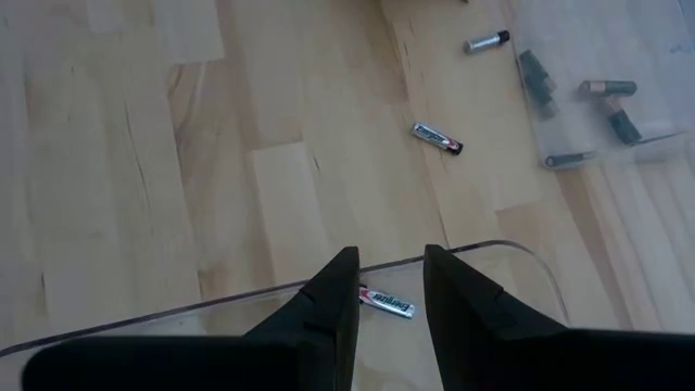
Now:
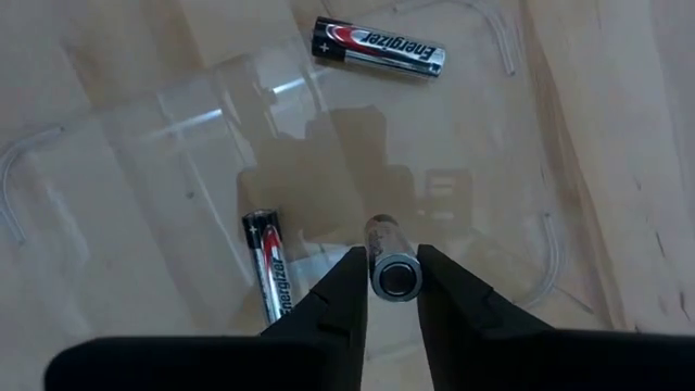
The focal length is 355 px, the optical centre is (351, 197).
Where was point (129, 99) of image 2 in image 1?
[226, 305]
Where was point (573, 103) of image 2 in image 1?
hidden
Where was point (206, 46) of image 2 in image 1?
[281, 281]
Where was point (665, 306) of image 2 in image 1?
out of view
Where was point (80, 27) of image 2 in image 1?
[209, 260]
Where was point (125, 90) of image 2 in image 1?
[225, 300]
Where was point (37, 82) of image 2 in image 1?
[172, 288]
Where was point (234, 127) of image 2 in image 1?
hidden
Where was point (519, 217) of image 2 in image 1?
out of view
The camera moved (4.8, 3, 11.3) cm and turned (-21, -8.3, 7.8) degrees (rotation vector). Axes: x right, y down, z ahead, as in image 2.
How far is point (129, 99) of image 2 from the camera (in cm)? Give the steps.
Match in image 1: (226, 305)
Lens distortion: small
Without the rotation = (226, 305) rotated by (21, 8.3, -7.8) degrees = (292, 182)
Shift in x = 292 - 129 = 163 px
Pixels from centre = 292 - 351 = -59 px
Depth = (focal length * move right - pixels from centre * move ahead) / shift = (355 * 4.8 - (-59) * 11.3) / 163 = (1704 - (-666.7)) / 163 = 2370.7 / 163 = 14.5 cm
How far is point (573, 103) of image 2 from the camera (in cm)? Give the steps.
Match in image 1: hidden, so can't triangulate
Depth by eye ≈ 14.8 cm
